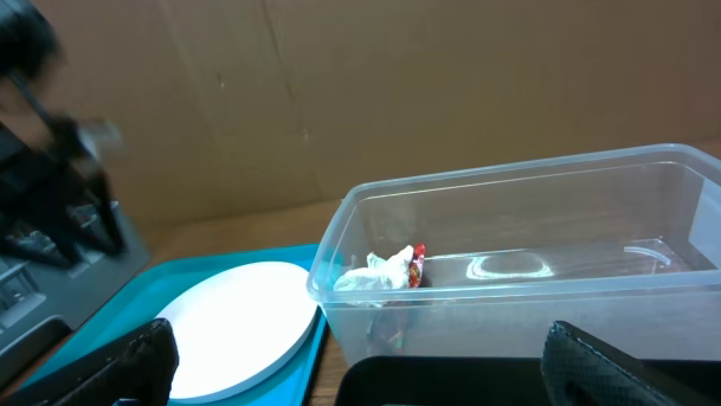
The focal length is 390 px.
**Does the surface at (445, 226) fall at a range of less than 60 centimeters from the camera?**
Yes.

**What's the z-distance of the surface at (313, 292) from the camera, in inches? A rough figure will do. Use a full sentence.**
The estimated depth of the surface at (313, 292) from the camera is 11 inches.

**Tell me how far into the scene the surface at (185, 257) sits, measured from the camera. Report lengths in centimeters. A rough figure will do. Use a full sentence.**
Relative to the camera, the surface at (185, 257) sits at a depth of 58 centimeters.

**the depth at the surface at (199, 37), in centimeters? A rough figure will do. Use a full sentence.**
The estimated depth of the surface at (199, 37) from the camera is 55 centimeters.

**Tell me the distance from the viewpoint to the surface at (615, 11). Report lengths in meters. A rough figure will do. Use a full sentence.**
The camera sees the surface at (615, 11) at a depth of 0.48 meters.

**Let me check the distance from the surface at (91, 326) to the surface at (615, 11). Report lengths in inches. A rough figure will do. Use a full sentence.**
The 3D distance between the surface at (91, 326) and the surface at (615, 11) comes to 29 inches.

